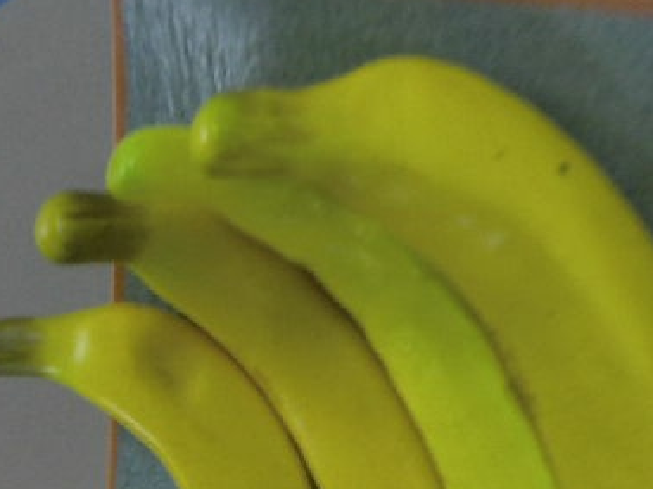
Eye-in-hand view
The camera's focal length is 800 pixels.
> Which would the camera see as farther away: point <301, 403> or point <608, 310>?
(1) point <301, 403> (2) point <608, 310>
1
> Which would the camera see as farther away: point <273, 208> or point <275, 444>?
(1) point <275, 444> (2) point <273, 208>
1
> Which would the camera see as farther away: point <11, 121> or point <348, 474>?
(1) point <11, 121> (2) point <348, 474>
1
